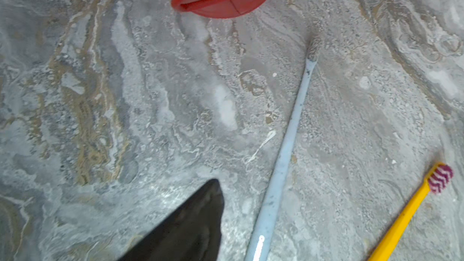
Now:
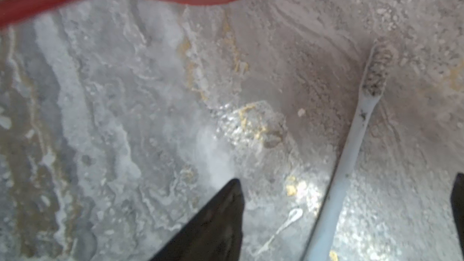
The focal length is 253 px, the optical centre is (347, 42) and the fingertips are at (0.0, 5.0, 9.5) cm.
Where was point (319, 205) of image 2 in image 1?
[285, 128]
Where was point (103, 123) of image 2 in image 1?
[152, 87]
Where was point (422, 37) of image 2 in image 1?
[335, 34]
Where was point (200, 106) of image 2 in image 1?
[216, 74]
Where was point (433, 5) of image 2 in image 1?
[339, 19]
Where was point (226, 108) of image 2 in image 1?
[231, 74]
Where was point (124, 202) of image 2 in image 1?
[161, 137]
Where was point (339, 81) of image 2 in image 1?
[295, 57]
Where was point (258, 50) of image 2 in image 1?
[251, 42]
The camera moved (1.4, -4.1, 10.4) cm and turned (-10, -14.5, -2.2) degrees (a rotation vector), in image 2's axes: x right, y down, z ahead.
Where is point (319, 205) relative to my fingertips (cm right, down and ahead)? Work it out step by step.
Same point in image 1: (285, 128)
Lens distortion: small
Without the rotation = (285, 128) rotated by (10, 14.5, 2.2) degrees = (349, 78)
Disparity in y = 78 − 205 = -127 px
Pixels from centre = 78 − 42 = 36 px
Depth = (focal length × move down − pixels from centre × move ahead) / disparity = (253 × (-4.1) − 36 × 10.4) / (-127) = (-1037.3 − 374.4) / (-127) = -1411.7 / (-127) = 11.1 cm
Right of the camera ≈ -1.2 cm
Down from the camera ≈ 6.7 cm
Offset = (right, down, depth) − fingertips = (-1.2, 6.7, 11.1) − (0.0, 5.0, 9.5) = (-1.2, 1.7, 1.6) cm
If I closed now, would that point be between the fingertips? no
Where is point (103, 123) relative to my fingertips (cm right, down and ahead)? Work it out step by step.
Same point in image 1: (152, 87)
Lens distortion: small
Without the rotation = (152, 87) rotated by (10, 14.5, 2.2) degrees = (240, 34)
Disparity in x = 240 − 103 = 137 px
Pixels from centre = 240 − 347 = -107 px
Depth = (focal length × move right − pixels from centre × move ahead) / disparity = (253 × 1.4 − (-107) × 10.4) / 137 = (354.2 − (-1112.8)) / 137 = 1467 / 137 = 10.7 cm
Right of the camera ≈ -10.4 cm
Down from the camera ≈ 3.2 cm
Offset = (right, down, depth) − fingertips = (-10.4, 3.2, 10.7) − (0.0, 5.0, 9.5) = (-10.4, -1.8, 1.2) cm
If I closed now, would that point be between the fingertips? no
